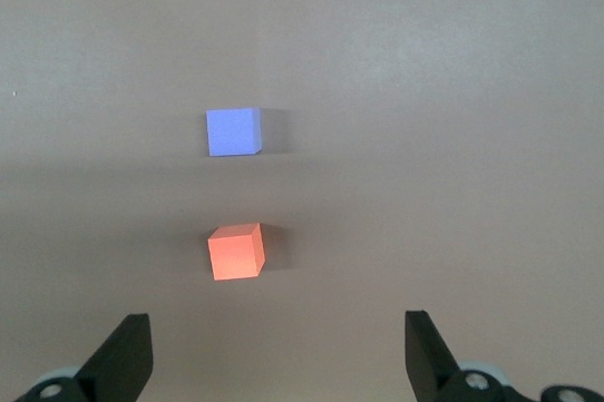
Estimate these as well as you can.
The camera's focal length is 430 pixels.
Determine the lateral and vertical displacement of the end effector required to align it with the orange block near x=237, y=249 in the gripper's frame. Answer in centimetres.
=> left: 7.9 centimetres, down: 10.8 centimetres
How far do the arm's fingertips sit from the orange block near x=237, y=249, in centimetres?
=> 43.5 centimetres
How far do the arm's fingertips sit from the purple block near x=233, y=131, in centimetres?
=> 41.2 centimetres
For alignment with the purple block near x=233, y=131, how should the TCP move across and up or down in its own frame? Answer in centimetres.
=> left: 8.0 centimetres, up: 5.3 centimetres
